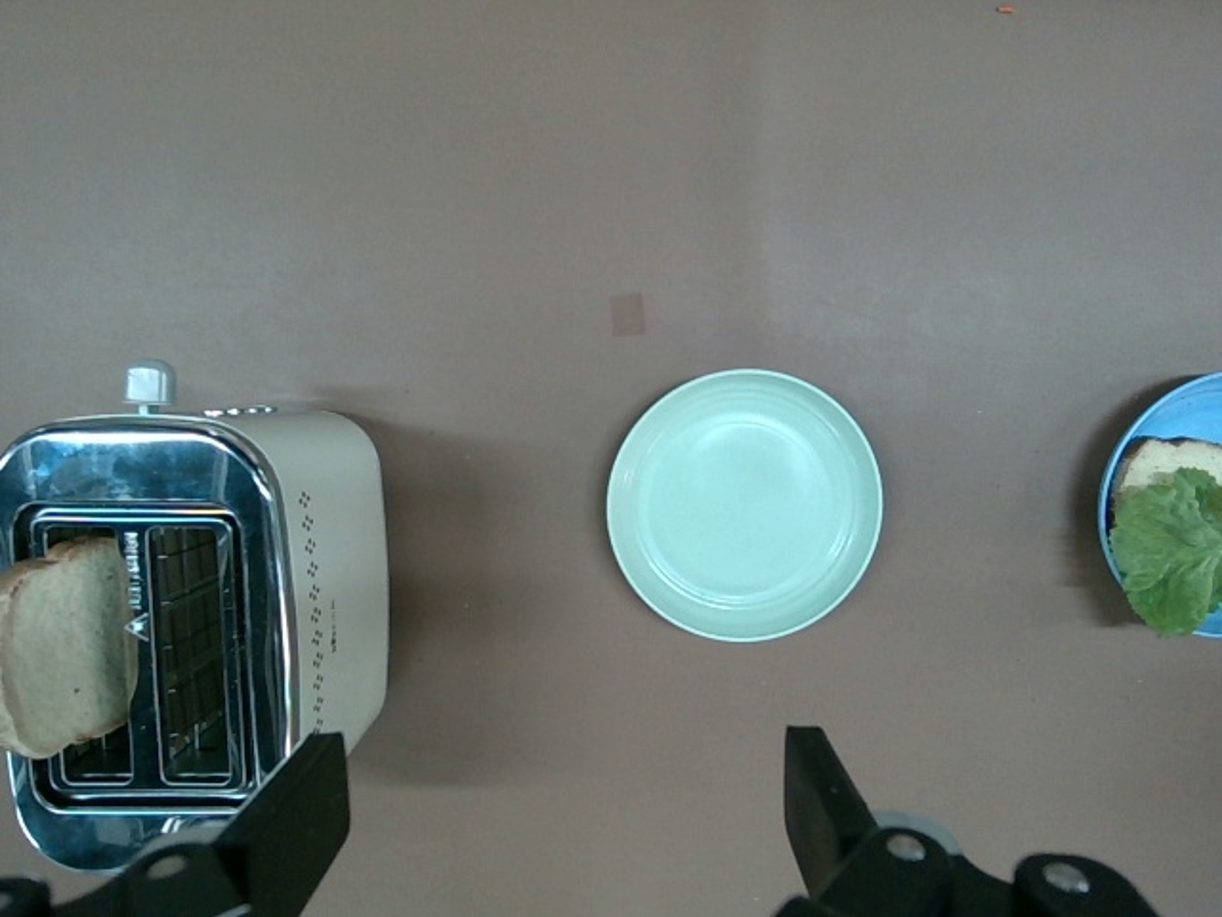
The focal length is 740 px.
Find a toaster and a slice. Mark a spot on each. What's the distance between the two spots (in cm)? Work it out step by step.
Toaster: at (327, 553), depth ≈ 43.3 cm
Slice: at (67, 639), depth ≈ 36.9 cm
Offset across the image ≈ 11.2 cm
Depth offset = 43.3 - 36.9 = 6.4 cm
Straight-line distance = sqrt(offset across the image^2 + depth offset^2) = sqrt(11.2^2 + 6.4^2) = 12.9 cm
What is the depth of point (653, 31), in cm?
52.3
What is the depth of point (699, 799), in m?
0.582
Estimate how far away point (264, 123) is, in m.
0.527
